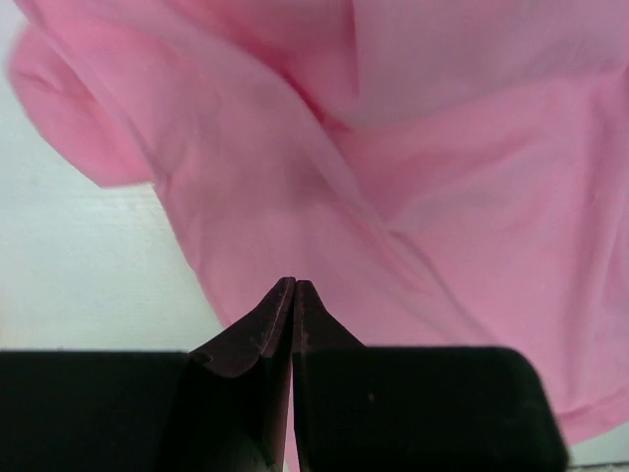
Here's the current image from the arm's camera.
Is the point at [53, 142] at a shallower depth than the point at [383, 275]?
Yes
Guess how far the point at [277, 191] is from the lens. No need to be exact.
Approximately 0.20 meters
Quick one: how much further out is the point at [61, 213] than the point at [526, 378]? No need to be exact.
Approximately 0.17 meters
Work out how far the point at [170, 49] is from the camera's viewpoint. No need to be exact.
Approximately 0.17 meters
Does the gap between the lens and the point at [192, 107] exceed 0.4 meters?
No
